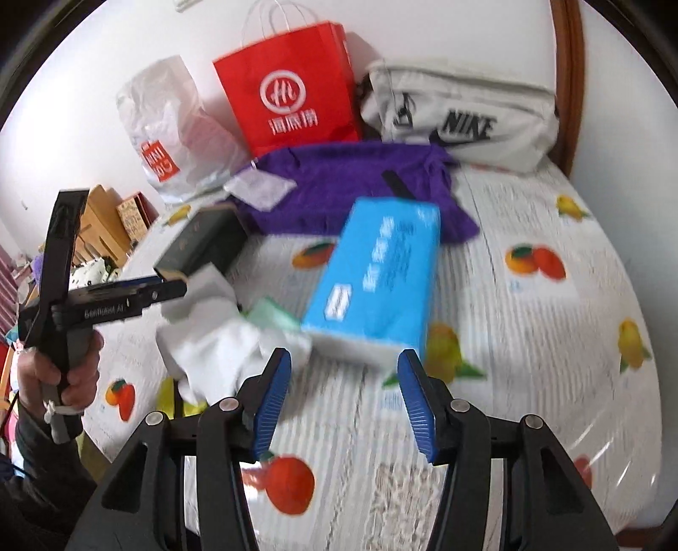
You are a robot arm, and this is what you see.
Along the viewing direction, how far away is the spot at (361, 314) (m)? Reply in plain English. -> The spot at (361, 314) appears at a camera distance of 0.179m.
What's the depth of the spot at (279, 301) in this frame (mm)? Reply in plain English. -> The spot at (279, 301) is at a depth of 276mm.
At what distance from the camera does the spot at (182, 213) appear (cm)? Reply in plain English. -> In this image, the depth of the spot at (182, 213) is roughly 47.0cm.
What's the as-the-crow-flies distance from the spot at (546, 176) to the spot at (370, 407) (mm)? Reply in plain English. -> The distance from the spot at (546, 176) to the spot at (370, 407) is 480mm.
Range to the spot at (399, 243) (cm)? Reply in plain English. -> From the viewpoint of this photo, the spot at (399, 243) is 21.0cm away.
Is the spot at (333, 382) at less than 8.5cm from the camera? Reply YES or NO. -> NO
